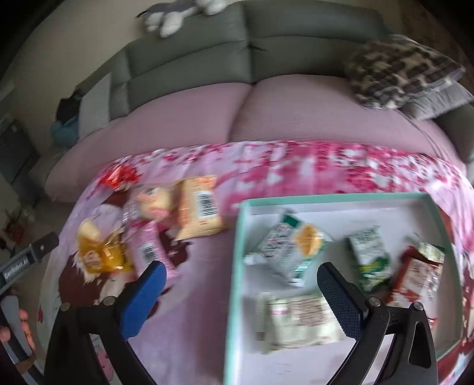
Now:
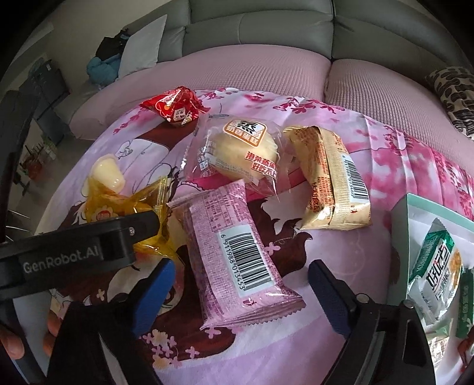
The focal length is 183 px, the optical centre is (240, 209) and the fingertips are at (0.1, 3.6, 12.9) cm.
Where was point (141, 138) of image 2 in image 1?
[104, 203]
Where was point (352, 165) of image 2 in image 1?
[206, 196]
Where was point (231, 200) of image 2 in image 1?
[144, 233]
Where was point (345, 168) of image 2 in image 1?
[197, 201]
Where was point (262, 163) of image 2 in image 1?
[158, 210]
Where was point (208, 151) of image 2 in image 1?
[135, 209]
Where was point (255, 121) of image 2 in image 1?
[154, 186]
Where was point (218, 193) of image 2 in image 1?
[140, 230]
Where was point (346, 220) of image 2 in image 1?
[201, 229]
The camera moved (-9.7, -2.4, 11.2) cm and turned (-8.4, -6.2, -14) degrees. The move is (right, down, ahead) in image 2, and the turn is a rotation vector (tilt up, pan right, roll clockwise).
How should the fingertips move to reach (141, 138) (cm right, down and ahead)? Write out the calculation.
Match in image 1: (104, 203)
Lens distortion: too large to triangulate
Depth by eye ≈ 21.3 cm
Right of the camera ≈ -13.7 cm
Down from the camera ≈ -9.9 cm
From the fingertips = (right, down, depth) − fingertips = (-13.7, -9.9, 21.3) − (0.1, 3.6, 12.9) = (-13.8, -13.5, 8.4) cm
Between the fingers? no
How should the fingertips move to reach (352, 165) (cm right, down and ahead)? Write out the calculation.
Match in image 1: (206, 196)
Lens distortion: too large to triangulate
Depth by eye ≈ 11.8 cm
Right of the camera ≈ 8.6 cm
Down from the camera ≈ -3.3 cm
From the fingertips = (right, down, depth) − fingertips = (8.6, -3.3, 11.8) − (0.1, 3.6, 12.9) = (8.5, -6.9, -1.1) cm
Between the fingers? no
